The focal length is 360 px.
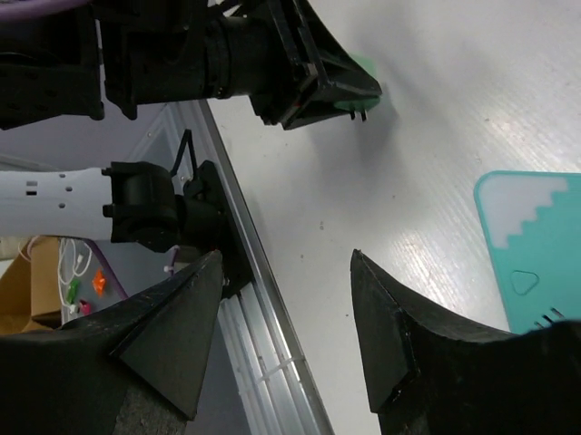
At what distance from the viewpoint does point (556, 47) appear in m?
0.27

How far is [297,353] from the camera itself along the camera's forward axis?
0.37 m

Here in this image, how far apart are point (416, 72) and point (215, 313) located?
0.30 metres

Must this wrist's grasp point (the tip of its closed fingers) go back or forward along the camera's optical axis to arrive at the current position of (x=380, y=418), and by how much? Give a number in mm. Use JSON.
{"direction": "back", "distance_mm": 57}

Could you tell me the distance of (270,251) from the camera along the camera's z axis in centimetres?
41.9

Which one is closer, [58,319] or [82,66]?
[82,66]

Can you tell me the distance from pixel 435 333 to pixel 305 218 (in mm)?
329

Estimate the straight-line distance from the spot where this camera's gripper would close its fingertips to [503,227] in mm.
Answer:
159

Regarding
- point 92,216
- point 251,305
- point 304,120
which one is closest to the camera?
point 304,120

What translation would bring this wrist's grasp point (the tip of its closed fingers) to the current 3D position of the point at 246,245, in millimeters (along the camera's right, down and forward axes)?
(-57, 18, 288)

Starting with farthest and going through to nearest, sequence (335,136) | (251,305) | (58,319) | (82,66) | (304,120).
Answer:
(58,319)
(251,305)
(335,136)
(304,120)
(82,66)

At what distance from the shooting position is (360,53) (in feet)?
1.26

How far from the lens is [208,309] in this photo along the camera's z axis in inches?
4.97

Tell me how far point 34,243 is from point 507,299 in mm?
1097

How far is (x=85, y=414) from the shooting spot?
6.1 cm

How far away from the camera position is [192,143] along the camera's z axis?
1.831 ft

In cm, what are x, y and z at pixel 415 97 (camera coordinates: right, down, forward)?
(11.1, -11.1, 33.4)

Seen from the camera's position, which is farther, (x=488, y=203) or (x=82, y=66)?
(x=488, y=203)

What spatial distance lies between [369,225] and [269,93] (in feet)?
0.50

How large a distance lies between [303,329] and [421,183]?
187mm

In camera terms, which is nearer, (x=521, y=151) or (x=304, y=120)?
(x=521, y=151)

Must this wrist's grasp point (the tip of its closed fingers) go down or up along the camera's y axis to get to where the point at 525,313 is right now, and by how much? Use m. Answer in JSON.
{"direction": "down", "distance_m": 0.042}

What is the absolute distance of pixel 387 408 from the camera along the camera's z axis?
0.278 ft

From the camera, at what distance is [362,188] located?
35.4cm

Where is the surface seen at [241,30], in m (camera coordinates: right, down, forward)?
(-0.041, -0.133, 0.254)

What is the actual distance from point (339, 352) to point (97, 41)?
0.31m

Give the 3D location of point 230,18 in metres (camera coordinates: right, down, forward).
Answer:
(-0.049, -0.143, 0.256)
